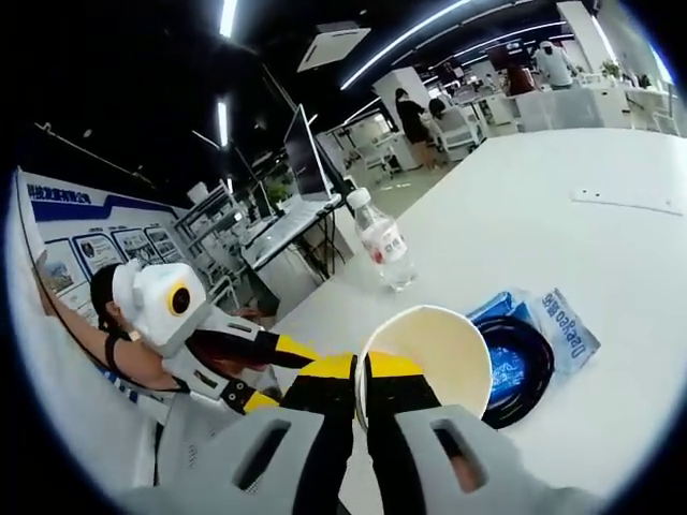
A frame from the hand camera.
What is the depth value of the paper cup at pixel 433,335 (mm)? 114 mm
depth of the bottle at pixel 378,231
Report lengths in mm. 319 mm
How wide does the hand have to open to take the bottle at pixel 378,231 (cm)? 5.2 cm
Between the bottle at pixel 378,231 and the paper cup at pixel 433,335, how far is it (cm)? 21.8 cm
